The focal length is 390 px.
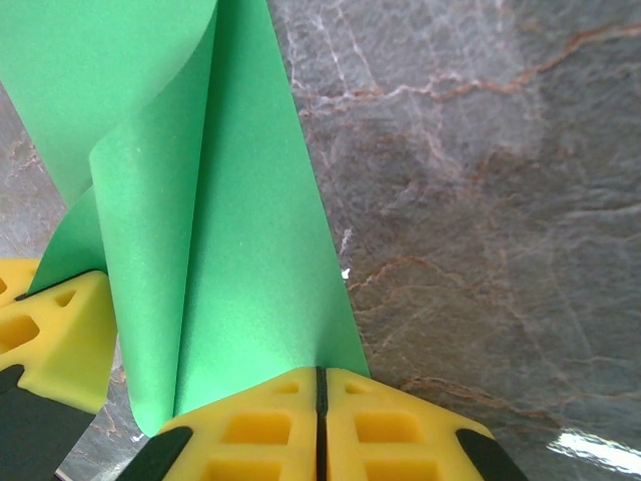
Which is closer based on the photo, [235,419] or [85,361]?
[235,419]

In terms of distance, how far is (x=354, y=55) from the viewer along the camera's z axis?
59mm

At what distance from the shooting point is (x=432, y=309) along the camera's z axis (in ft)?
0.226

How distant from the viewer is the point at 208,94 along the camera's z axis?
0.075m

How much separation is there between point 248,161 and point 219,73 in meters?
0.017

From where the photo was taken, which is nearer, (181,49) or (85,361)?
(181,49)

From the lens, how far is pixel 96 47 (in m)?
0.088

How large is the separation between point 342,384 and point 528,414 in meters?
0.034

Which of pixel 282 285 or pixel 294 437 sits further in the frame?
pixel 282 285

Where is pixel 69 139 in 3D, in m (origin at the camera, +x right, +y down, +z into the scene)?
(-0.072, -0.027, 0.109)

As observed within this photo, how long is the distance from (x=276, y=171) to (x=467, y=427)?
55 mm

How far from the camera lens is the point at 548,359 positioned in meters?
0.061

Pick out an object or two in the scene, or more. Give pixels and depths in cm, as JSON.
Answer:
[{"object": "sheet", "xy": [250, 251], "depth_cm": 8.6}]

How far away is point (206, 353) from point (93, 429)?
16.8 centimetres

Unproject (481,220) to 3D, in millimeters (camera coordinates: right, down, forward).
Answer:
(23, -2, 58)

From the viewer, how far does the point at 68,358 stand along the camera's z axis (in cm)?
9.9

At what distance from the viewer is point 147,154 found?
0.073 meters

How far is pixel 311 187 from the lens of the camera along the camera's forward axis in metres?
0.072
